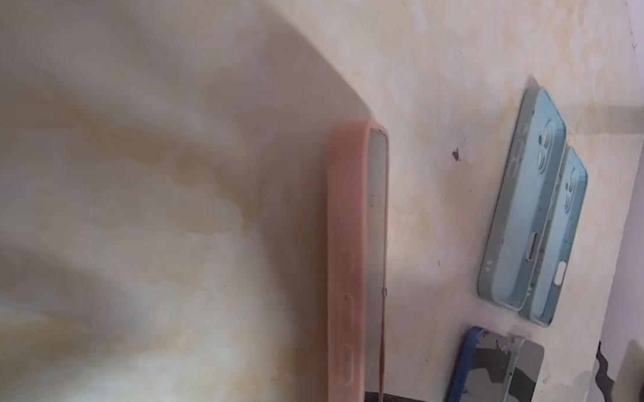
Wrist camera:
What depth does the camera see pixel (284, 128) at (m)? 0.145 m
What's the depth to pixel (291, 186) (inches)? 5.9 in
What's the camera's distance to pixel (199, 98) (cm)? 12.2 cm
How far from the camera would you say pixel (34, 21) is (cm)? 9.3 cm
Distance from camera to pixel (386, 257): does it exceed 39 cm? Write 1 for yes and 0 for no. 0
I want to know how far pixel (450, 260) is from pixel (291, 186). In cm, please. 13.6 cm
